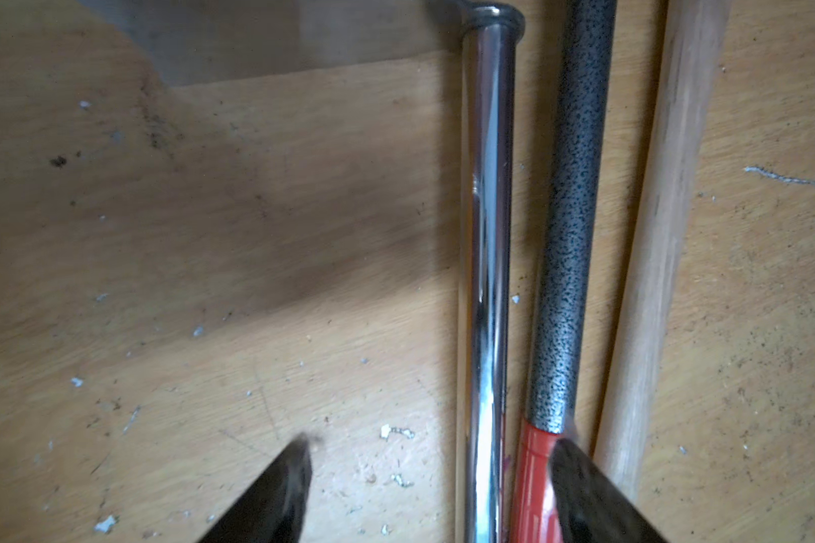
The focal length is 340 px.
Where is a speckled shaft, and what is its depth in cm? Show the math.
Position in the image: (550, 356)
Edges: (550, 192), (595, 197)
Size in the image = sqrt((595 - 550)**2 + (197 - 192)**2) = 45 px
Actual size ~ 1.8 cm
Depth = focal length * actual size / size in the image = 340 * 1.8 / 45 = 13.6 cm
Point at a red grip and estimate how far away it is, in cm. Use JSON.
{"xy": [534, 528], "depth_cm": 15.6}
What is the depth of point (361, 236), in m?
0.145
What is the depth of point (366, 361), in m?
0.149
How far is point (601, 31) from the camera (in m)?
0.131
